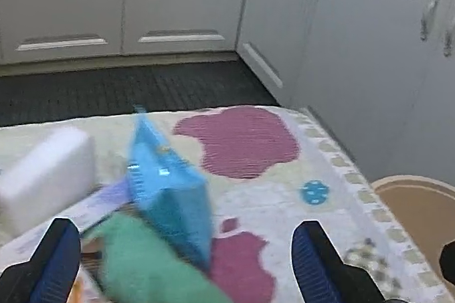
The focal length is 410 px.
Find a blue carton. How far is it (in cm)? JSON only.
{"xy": [168, 201], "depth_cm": 25.6}
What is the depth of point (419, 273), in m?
0.298
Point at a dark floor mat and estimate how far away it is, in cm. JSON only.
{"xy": [84, 87], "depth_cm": 143.7}
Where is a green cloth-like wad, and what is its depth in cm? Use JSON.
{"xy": [171, 288], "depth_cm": 22.1}
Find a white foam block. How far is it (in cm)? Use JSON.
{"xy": [51, 178], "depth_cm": 28.8}
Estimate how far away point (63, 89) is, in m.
1.412
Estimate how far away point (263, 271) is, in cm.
29.9
